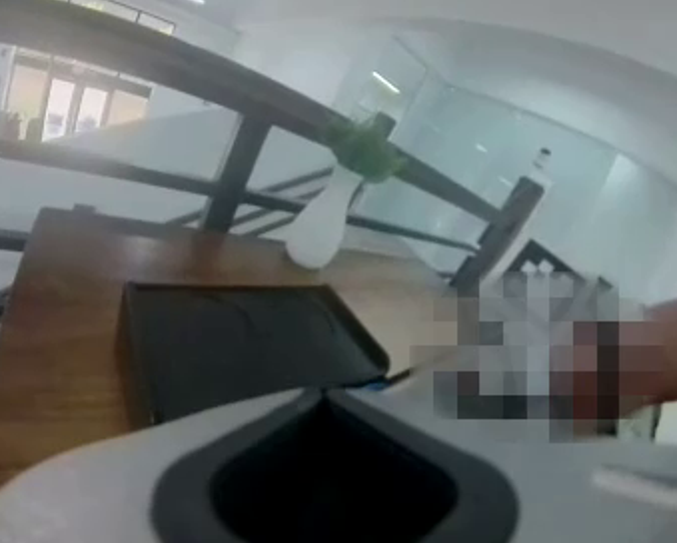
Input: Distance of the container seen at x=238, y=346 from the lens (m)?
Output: ~0.249 m
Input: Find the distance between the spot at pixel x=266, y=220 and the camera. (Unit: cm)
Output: ~253.9 cm
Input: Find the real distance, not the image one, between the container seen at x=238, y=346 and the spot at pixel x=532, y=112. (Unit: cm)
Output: ~420.2 cm
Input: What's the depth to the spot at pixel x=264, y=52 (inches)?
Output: ~165.6 in
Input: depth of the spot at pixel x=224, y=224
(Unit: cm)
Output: ~60.6 cm
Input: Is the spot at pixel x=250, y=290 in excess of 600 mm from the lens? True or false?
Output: False
